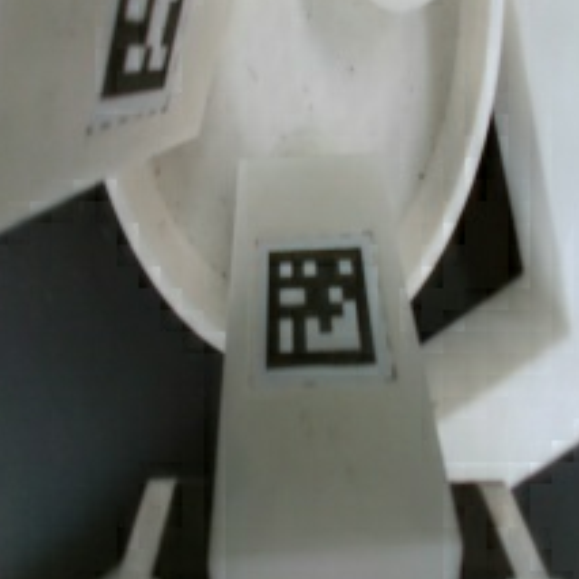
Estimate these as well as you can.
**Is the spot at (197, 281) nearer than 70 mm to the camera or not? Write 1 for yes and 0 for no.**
0

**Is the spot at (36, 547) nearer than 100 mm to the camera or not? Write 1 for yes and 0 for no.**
0

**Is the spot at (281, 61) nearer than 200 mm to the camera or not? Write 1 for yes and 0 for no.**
1

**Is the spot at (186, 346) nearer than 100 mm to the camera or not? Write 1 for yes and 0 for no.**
0

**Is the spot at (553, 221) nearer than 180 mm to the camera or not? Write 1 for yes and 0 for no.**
1

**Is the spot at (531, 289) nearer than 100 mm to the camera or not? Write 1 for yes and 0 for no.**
0

